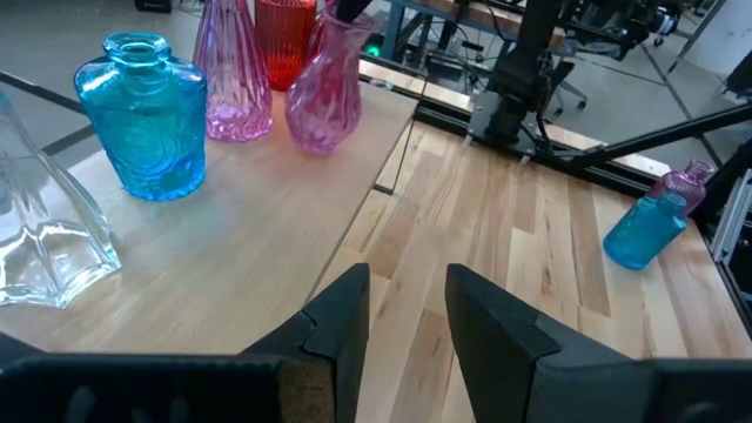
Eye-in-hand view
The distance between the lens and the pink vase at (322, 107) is 0.286m.
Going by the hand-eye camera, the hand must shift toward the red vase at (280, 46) up.
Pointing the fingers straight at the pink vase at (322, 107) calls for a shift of 0.053m left and 0.034m up.
